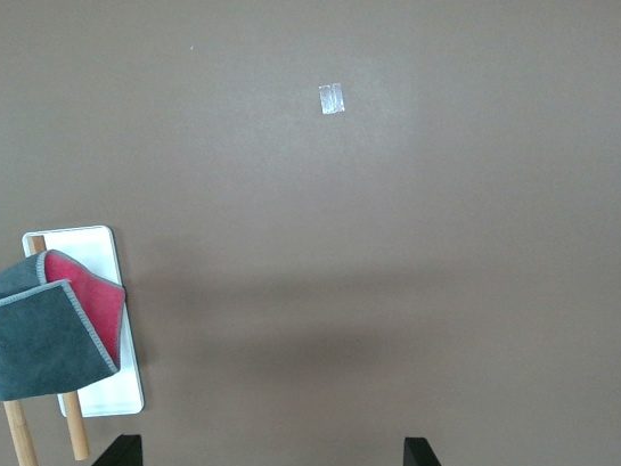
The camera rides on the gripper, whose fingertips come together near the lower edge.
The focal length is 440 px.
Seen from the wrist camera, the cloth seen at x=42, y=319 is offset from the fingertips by 24.1cm to the left.
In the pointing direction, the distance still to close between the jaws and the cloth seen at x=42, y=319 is 25.9cm.
